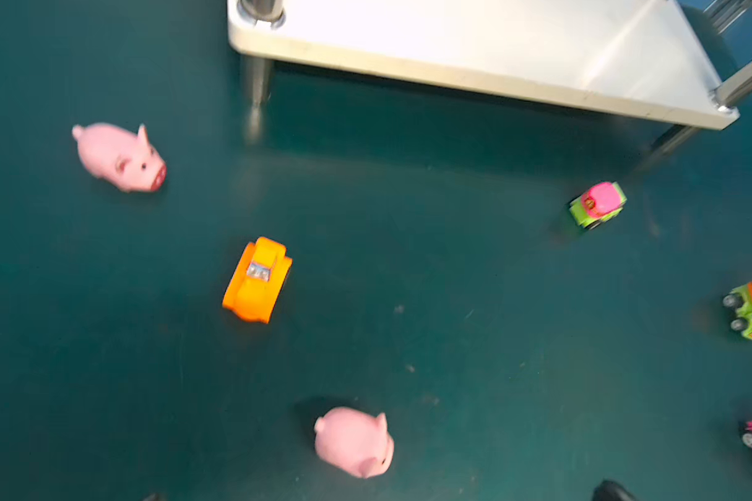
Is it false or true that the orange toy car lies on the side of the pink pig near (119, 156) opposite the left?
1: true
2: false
1
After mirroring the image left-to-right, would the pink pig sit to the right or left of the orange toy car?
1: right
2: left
1
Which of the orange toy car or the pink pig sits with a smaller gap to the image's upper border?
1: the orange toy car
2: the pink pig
2
